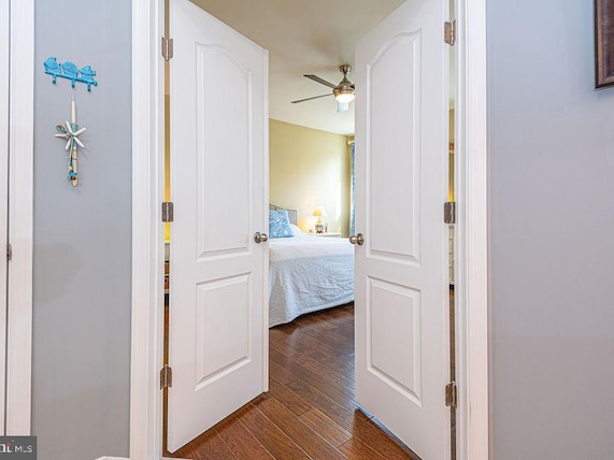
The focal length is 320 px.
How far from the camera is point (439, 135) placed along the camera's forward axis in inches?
51.3

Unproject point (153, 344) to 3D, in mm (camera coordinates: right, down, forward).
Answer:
(-636, 474, 1308)

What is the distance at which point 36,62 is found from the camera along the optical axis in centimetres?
107

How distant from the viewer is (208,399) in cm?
157

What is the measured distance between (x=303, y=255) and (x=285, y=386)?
1471 millimetres

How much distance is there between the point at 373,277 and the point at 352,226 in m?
5.10

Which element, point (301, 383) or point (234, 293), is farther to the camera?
point (301, 383)

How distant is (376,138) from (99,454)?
1.81m

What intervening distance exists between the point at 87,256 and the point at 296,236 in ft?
11.8

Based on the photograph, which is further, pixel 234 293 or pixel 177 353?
pixel 234 293

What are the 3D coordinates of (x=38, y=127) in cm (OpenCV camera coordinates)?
(-92, -35, 108)

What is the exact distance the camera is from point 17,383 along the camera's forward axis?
3.48ft

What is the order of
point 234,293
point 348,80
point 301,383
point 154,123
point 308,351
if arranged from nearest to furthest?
point 154,123 < point 234,293 < point 301,383 < point 308,351 < point 348,80

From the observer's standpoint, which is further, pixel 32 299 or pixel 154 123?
pixel 154 123

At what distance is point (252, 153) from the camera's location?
182 cm

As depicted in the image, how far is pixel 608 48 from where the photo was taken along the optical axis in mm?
894

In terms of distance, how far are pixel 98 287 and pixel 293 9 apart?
2389mm

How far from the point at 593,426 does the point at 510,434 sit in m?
0.25

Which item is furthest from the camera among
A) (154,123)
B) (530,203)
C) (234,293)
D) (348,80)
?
(348,80)

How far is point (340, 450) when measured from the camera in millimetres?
1439

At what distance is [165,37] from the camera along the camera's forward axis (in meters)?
1.42

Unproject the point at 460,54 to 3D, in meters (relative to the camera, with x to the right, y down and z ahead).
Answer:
(0.58, -0.66, 1.19)

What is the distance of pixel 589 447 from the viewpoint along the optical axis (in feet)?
3.13
